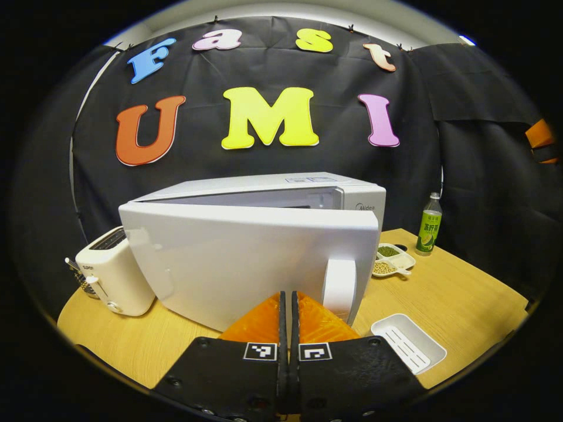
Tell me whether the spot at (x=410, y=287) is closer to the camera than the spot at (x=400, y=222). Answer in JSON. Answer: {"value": true}
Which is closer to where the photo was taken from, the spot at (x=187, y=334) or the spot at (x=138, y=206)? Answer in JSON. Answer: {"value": "spot at (x=138, y=206)"}
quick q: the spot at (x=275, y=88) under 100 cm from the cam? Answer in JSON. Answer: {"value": true}
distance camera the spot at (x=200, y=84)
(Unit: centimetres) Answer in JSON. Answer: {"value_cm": 51.8}
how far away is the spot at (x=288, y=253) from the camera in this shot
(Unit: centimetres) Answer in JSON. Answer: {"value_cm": 13.9}
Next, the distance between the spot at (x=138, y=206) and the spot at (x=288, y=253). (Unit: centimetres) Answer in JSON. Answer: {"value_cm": 18.6}
